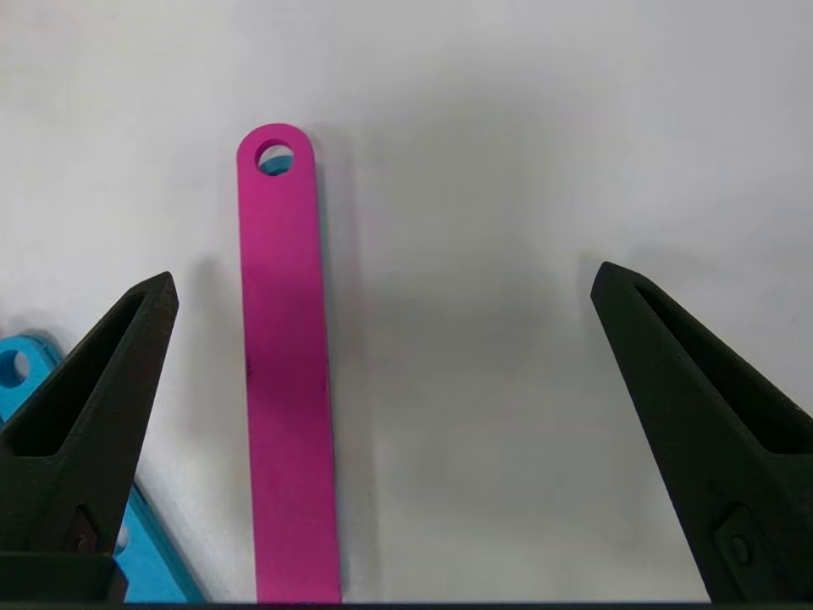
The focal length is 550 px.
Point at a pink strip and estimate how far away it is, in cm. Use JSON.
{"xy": [298, 560], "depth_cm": 13.1}
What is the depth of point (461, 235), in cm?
14.4
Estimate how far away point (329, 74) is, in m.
0.153
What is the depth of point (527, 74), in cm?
14.7
